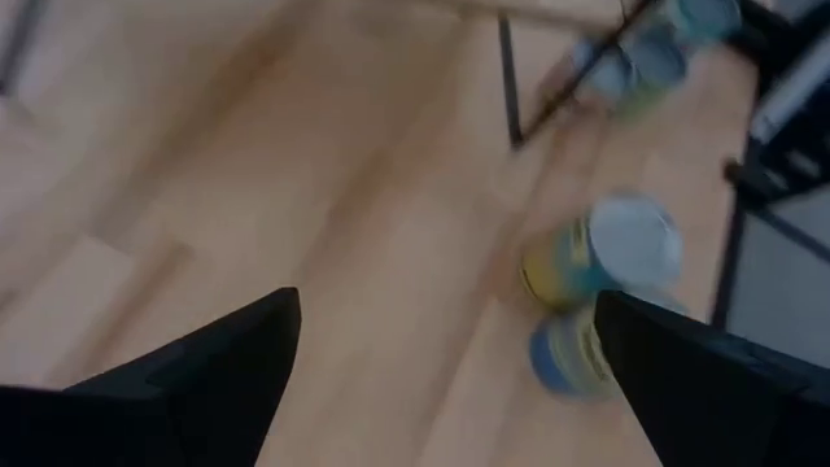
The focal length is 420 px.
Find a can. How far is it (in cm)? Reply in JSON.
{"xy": [615, 252], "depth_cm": 26.3}
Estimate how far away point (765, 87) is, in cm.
49.9
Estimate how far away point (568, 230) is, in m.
0.288
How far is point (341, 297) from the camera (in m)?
0.308
